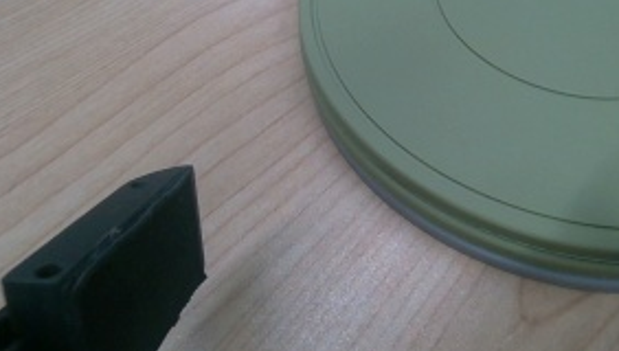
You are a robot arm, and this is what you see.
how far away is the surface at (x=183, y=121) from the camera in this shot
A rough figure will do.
Depth: 14 cm.
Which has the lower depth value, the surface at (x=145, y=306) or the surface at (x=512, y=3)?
Going with the surface at (x=145, y=306).
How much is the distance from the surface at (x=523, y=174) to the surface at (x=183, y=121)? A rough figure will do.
It's about 9 cm.
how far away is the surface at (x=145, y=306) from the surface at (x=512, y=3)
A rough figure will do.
~11 cm
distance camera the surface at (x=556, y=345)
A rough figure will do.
About 10 cm from the camera.
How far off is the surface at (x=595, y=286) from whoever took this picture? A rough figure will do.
Looks like 10 cm.
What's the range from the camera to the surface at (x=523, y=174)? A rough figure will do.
Depth: 10 cm.
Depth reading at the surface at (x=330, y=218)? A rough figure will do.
Somewhere near 12 cm.
